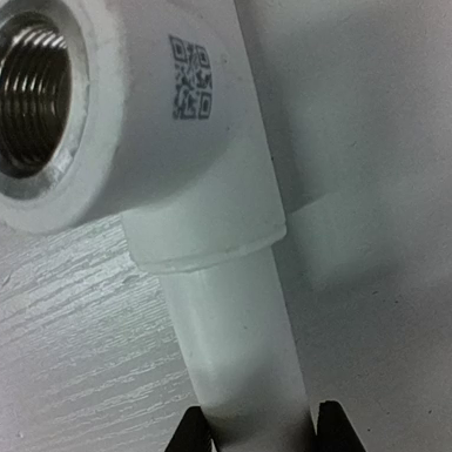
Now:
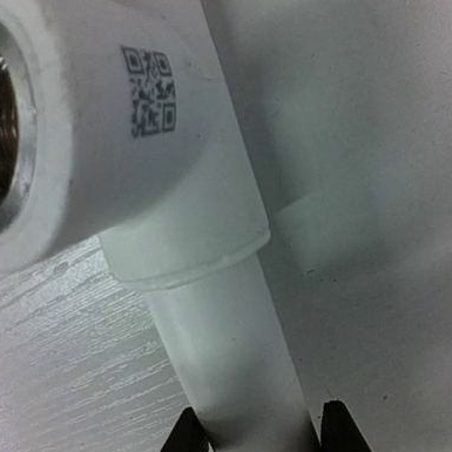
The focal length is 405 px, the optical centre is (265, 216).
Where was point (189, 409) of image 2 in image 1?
on the gripper
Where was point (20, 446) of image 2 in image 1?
out of view
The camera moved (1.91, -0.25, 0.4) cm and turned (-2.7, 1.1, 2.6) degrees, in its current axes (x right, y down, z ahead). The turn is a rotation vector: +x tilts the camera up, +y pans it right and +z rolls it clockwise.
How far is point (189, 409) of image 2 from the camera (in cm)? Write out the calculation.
In image 1: it moves with the camera, so can't triangulate
Depth ≈ 8.6 cm
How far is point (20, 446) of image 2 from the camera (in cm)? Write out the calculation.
In image 1: out of view, so can't triangulate
Depth ≈ 10.6 cm
